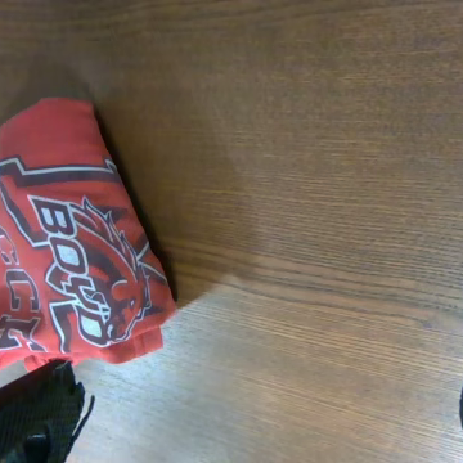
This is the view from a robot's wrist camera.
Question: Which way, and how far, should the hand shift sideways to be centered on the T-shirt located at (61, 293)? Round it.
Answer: left by 13 centimetres

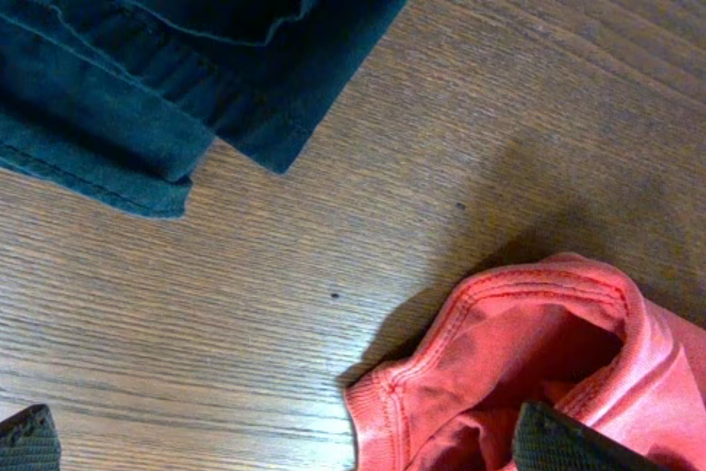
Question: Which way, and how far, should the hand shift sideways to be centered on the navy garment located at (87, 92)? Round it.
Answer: left by 4 centimetres

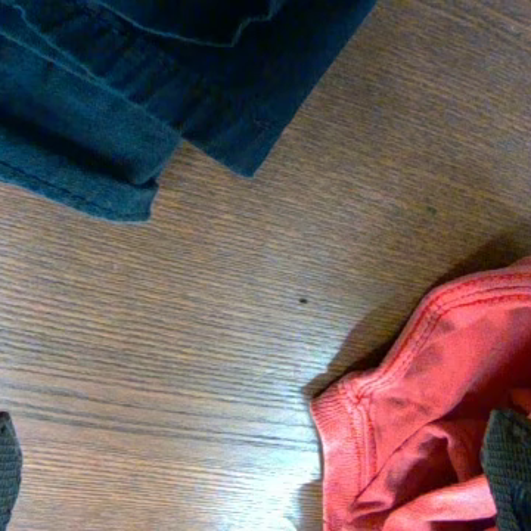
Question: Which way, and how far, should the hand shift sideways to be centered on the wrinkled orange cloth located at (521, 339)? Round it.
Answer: right by 10 centimetres

